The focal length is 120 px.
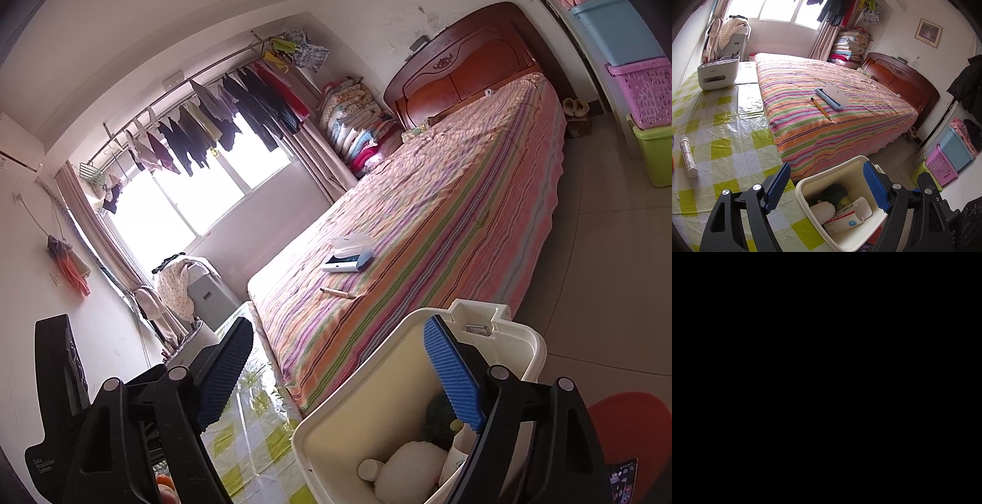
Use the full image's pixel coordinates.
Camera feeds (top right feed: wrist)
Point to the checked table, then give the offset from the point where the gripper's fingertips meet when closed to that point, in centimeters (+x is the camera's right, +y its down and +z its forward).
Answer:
(730, 147), offset (-21.3, -0.1, 6.5)

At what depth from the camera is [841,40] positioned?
6.864 ft

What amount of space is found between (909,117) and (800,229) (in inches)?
52.81

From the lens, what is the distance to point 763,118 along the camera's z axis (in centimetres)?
30.0

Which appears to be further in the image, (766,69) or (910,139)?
(910,139)

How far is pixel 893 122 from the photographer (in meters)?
0.767

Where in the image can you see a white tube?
[688,157]

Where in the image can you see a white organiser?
(718,71)

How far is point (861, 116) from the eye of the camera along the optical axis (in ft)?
1.649

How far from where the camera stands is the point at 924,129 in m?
1.528

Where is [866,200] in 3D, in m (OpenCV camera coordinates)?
(0.108, 0.190, 0.278)

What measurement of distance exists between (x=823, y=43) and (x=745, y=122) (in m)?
2.757

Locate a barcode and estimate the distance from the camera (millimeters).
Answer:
(848,208), 268 millimeters

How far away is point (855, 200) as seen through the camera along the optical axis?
27.7 centimetres

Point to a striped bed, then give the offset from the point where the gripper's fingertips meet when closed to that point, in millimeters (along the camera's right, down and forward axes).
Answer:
(827, 126), offset (1, -53, 244)

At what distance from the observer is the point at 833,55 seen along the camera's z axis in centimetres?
230.8

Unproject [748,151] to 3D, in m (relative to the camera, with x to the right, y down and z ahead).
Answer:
(-0.167, 0.043, 0.209)

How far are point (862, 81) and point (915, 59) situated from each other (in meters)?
1.359

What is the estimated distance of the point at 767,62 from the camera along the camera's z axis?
2.435 feet

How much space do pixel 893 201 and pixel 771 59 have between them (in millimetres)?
1176

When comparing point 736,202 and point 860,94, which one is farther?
point 860,94

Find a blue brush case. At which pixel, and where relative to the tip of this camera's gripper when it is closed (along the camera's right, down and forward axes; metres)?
(832, 96), offset (0.021, -0.185, 0.358)

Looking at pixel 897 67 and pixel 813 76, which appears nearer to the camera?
pixel 813 76
